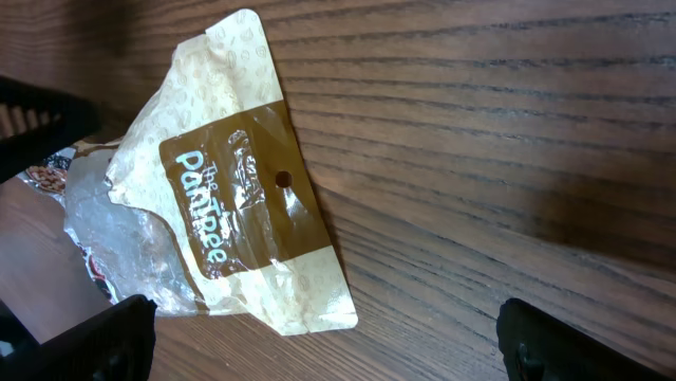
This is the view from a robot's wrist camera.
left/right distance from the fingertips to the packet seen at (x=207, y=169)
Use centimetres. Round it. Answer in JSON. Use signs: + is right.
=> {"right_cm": -6}
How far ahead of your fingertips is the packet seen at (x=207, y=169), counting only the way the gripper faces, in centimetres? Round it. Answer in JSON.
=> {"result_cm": 7}
